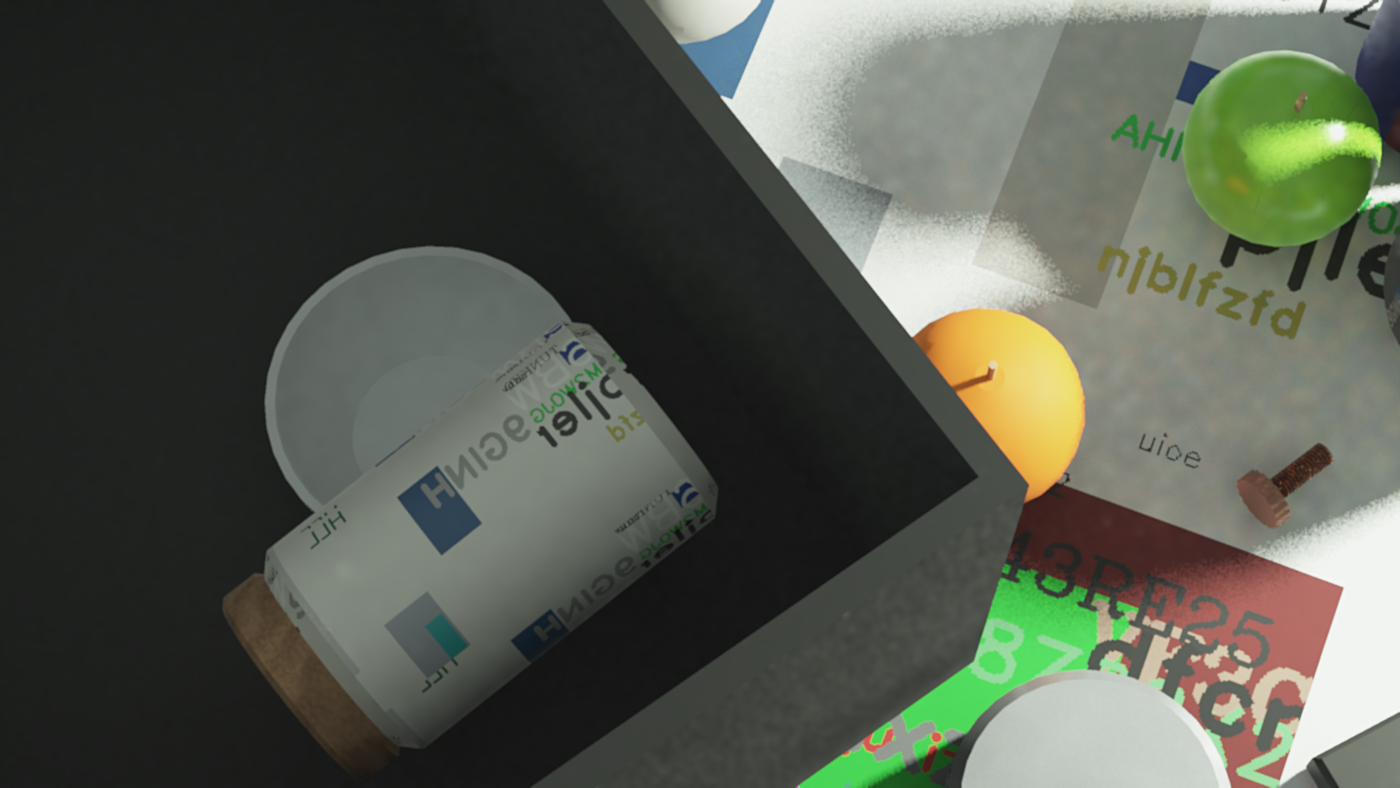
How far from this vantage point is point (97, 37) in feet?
3.418

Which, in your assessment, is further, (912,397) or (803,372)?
(803,372)

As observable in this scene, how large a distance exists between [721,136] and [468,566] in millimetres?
139

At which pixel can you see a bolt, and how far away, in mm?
(1281, 485), 977 mm

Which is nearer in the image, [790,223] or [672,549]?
[790,223]

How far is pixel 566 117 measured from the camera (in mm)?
977

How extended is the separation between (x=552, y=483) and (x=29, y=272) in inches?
9.29

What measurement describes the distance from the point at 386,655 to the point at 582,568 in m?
0.060

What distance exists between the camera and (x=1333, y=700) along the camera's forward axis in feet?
3.169

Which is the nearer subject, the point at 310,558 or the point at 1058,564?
the point at 310,558

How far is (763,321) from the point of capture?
0.912 m

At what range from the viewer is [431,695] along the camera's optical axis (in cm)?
87.5

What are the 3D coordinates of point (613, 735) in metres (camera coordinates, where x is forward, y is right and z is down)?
(0.787, -0.022, 0.086)

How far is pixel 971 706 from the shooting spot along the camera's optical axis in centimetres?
96.5

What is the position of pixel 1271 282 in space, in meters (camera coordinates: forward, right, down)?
(1.015, 0.186, -0.036)

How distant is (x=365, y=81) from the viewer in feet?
3.400

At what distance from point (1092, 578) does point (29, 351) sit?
1.138 ft

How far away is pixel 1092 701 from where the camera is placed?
92.9cm
